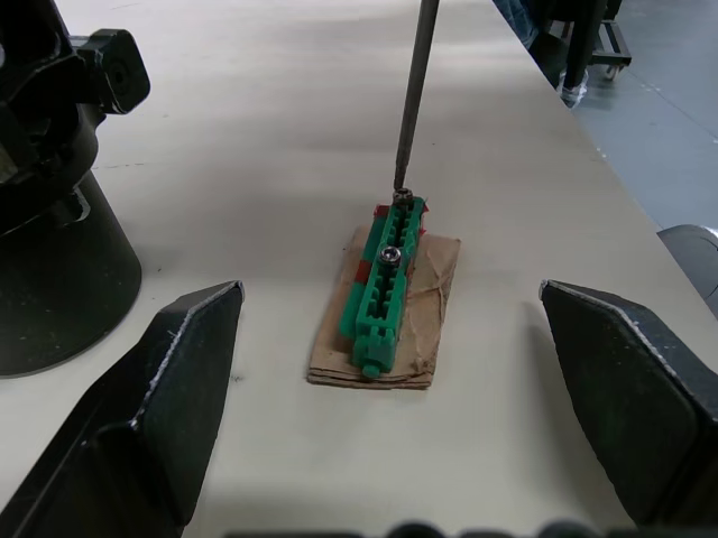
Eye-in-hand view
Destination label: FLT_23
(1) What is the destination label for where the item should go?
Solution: The destination label is FLT_23.
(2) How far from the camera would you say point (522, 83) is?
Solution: 19.5 cm
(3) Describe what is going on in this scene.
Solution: A green plastic part with screws in it rests on a piece of brown material on a pale tabletop, and the tip of a thin metal rod is touching one of the screws. Two dark gripper fingers frame the part from either side. A black cylindrical device stands at the left, and a grey floor is visible beyond the table edge.
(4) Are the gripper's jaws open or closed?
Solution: Open
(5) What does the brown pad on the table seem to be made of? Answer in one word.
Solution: Cardboard
